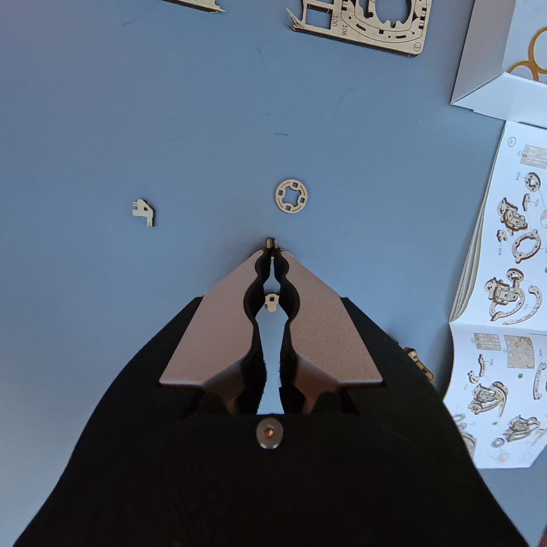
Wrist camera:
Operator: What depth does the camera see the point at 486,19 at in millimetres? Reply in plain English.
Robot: 136 millimetres, roughly.
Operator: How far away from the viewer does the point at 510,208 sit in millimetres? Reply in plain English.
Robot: I'd estimate 176 millimetres.
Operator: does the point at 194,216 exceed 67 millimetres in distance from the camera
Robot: Yes
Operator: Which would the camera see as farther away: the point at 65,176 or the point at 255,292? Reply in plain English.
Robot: The point at 65,176, by depth.
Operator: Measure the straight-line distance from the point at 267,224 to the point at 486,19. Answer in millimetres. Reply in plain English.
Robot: I'd say 177 millimetres.
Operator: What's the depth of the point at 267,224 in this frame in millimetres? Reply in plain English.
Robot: Around 158 millimetres.
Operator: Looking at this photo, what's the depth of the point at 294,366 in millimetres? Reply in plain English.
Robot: Its depth is about 70 millimetres.
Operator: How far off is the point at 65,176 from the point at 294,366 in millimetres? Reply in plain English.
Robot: 170 millimetres
